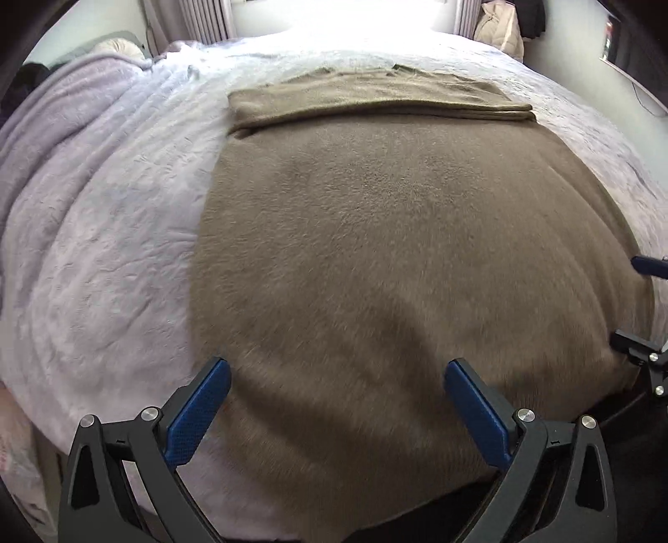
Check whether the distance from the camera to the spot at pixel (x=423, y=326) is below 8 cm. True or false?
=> false
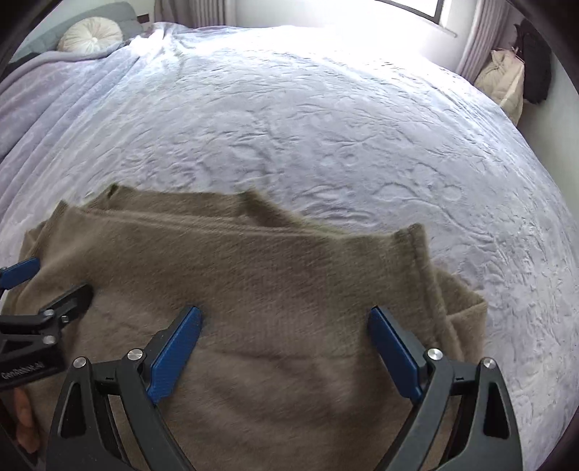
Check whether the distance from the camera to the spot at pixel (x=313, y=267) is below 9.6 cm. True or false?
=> false
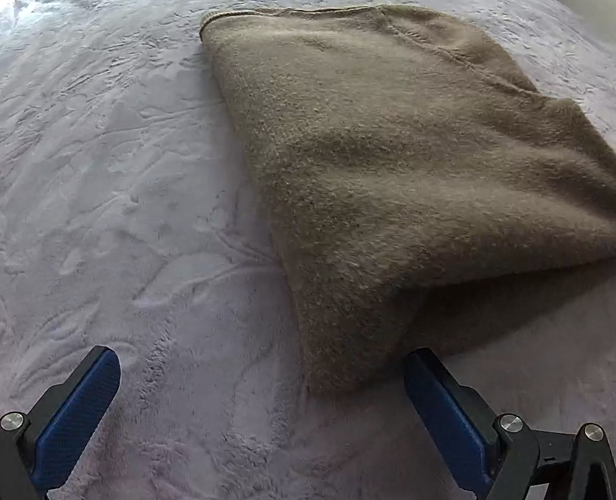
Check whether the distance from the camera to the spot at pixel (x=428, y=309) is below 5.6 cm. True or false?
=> false
